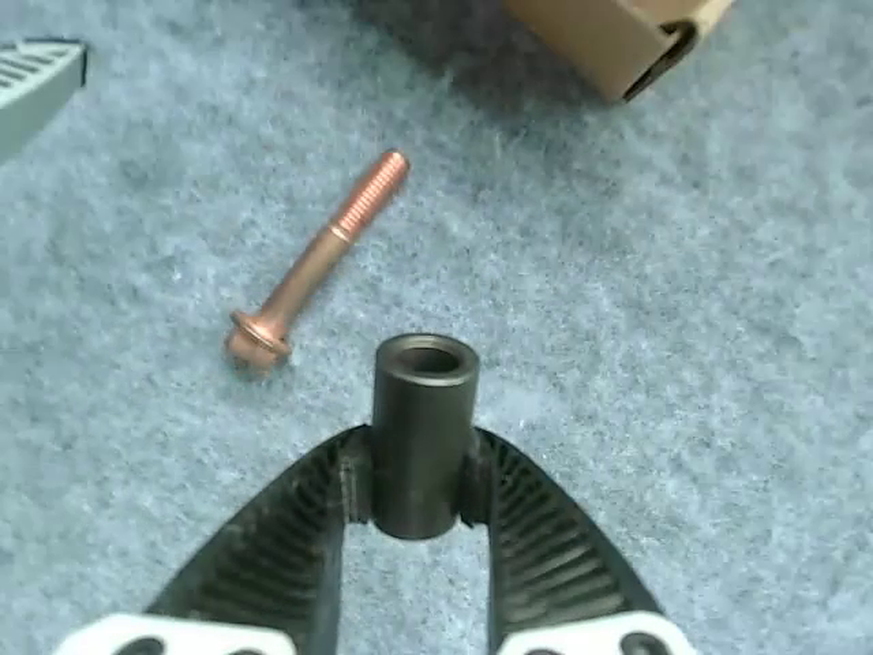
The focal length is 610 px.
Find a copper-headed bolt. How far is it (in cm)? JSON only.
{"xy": [255, 341], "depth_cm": 17.6}
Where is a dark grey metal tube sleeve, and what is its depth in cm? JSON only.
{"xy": [419, 381], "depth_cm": 9.8}
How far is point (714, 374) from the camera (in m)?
0.191
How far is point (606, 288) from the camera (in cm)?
18.8
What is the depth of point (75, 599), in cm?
19.4
